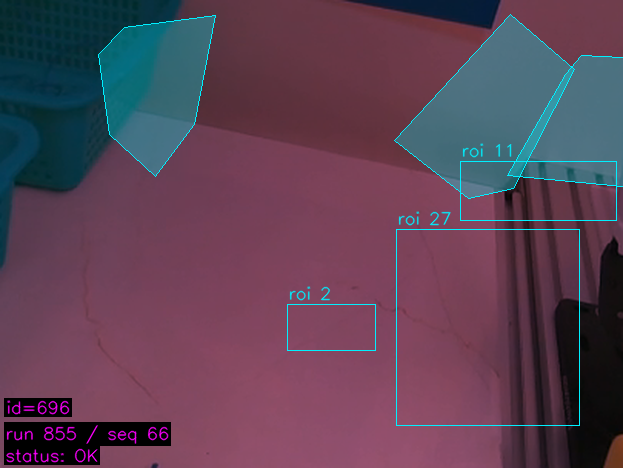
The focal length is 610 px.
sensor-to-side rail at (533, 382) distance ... 42.7 centimeters
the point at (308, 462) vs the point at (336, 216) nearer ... the point at (308, 462)
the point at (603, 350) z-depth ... 41.4 centimeters
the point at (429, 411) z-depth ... 39.1 centimeters
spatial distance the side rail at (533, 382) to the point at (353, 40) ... 36.5 centimeters
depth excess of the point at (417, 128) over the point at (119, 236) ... 17.5 centimeters
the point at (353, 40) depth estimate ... 60.6 centimeters
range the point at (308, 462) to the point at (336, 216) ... 23.3 centimeters
